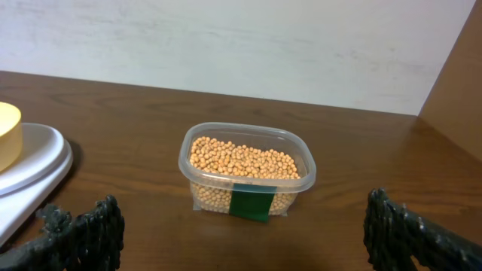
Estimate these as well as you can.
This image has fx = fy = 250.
**Drag the scale at column 32, row 176 horizontally toward the nearest side edge of the frame. Which of its sides is at the front, right or left?**
Left.

**Which way should the scale at column 32, row 176 slide to get farther from the centre of the photo, left or right?**
Left.

